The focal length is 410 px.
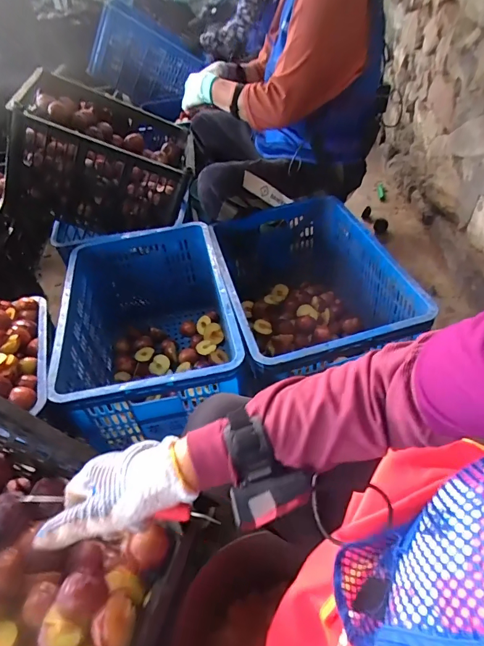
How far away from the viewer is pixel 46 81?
3.865 feet

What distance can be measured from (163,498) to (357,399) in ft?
0.638

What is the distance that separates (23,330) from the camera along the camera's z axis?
0.851m

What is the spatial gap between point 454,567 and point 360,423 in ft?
0.422

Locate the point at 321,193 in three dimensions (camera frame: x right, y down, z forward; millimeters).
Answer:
(226, -368, 1172)

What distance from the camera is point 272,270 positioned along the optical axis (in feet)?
4.328

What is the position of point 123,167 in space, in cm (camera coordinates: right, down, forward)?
(-33.9, -44.2, 117.2)

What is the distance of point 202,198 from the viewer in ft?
3.555

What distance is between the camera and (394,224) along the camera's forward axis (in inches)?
59.94

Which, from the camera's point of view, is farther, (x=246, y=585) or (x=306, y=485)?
(x=246, y=585)

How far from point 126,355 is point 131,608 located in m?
0.830

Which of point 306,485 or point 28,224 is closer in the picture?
point 306,485

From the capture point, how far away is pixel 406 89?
58.84 inches

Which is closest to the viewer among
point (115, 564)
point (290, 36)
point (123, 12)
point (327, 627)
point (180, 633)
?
point (327, 627)

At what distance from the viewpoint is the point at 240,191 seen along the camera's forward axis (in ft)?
3.544

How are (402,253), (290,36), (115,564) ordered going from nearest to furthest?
(115,564)
(290,36)
(402,253)

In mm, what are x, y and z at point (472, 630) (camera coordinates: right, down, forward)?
(122, 163, 219)

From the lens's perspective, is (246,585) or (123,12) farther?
(123,12)

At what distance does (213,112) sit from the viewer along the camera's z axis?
1.288 m

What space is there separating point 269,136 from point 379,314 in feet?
2.019

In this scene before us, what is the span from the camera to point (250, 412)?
0.385 m

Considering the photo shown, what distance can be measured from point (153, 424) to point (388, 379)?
603 millimetres

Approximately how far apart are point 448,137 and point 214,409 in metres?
1.138
